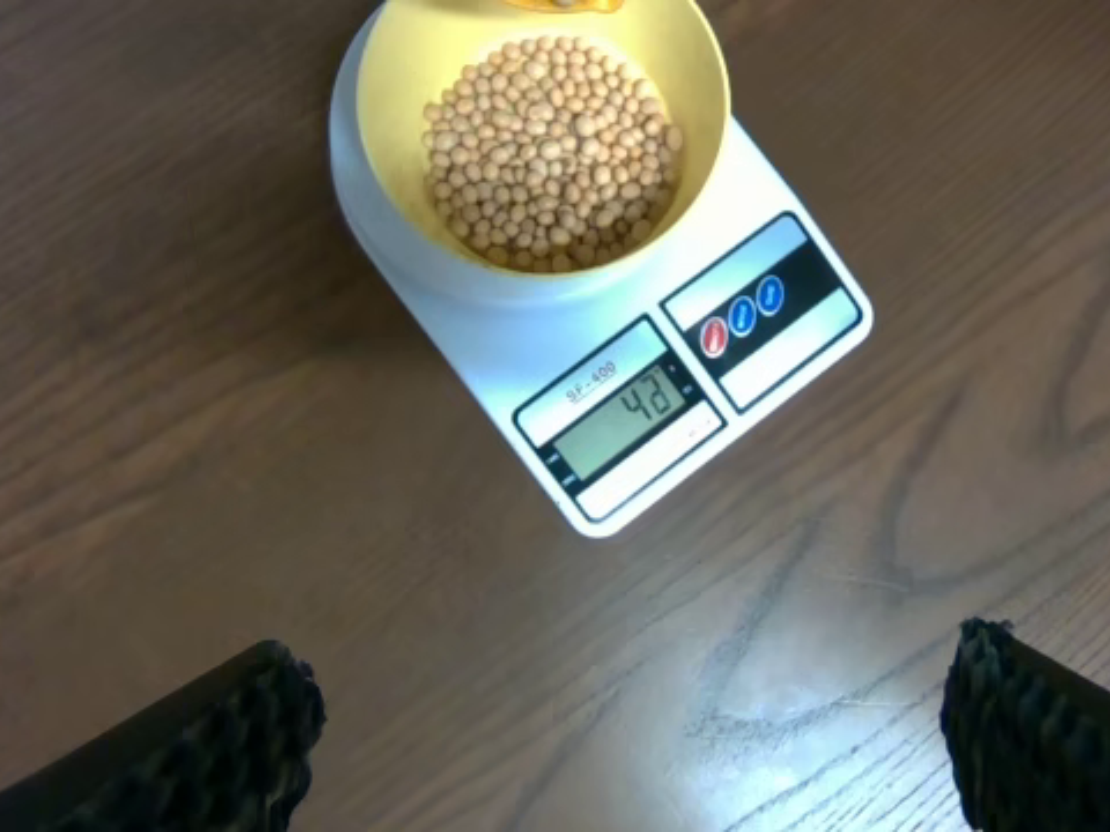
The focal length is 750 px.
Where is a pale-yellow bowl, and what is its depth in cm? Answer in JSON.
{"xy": [433, 35], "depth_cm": 25.9}
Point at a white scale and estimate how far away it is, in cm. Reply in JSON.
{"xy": [623, 373], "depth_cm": 29.5}
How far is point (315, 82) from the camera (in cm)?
32.2
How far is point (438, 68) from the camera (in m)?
0.269
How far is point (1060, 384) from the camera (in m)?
0.329
